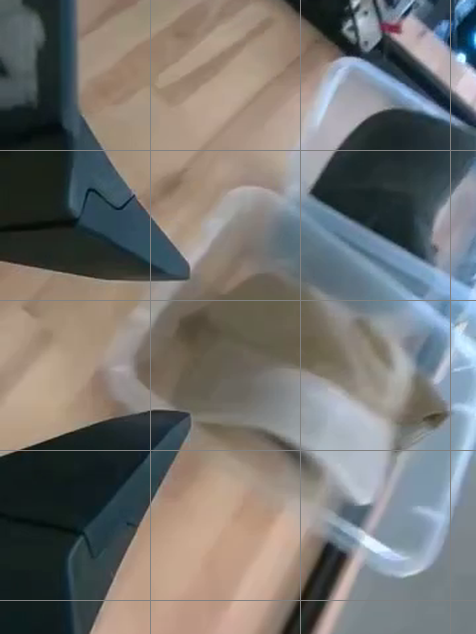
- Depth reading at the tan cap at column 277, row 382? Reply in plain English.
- Seen from the camera, the tan cap at column 277, row 382 lies at a depth of 28.1 cm.
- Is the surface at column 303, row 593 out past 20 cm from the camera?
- Yes.
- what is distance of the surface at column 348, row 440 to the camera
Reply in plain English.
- The surface at column 348, row 440 sits 26.2 cm from the camera.
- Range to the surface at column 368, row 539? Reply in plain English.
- The distance from the camera to the surface at column 368, row 539 is 27.1 cm.
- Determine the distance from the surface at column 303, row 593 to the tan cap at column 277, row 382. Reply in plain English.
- Straight-line distance, the surface at column 303, row 593 to the tan cap at column 277, row 382: 24.4 cm.
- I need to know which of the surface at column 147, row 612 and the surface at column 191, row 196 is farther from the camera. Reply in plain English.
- Of the surface at column 147, row 612 and the surface at column 191, row 196, the one sitting further away is the surface at column 191, row 196.
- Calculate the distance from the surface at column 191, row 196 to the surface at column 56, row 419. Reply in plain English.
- As the crow flies, the surface at column 191, row 196 to the surface at column 56, row 419 is 26.8 cm.
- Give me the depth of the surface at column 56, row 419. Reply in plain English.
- In camera coordinates, the surface at column 56, row 419 has a depth of 37.2 cm.
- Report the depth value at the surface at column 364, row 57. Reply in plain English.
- Along the camera's viewing axis, the surface at column 364, row 57 is 61.9 cm out.
